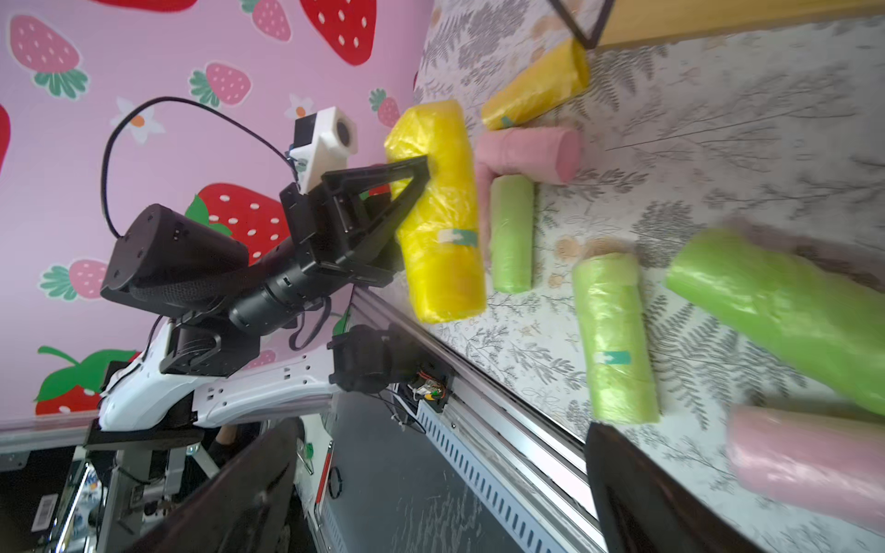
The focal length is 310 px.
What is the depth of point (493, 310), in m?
0.435
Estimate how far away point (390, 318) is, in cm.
63.8
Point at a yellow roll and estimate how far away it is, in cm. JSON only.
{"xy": [438, 235], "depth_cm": 19.9}
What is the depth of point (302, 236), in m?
0.208
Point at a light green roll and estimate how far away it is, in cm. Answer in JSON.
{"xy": [604, 275], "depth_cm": 28.5}
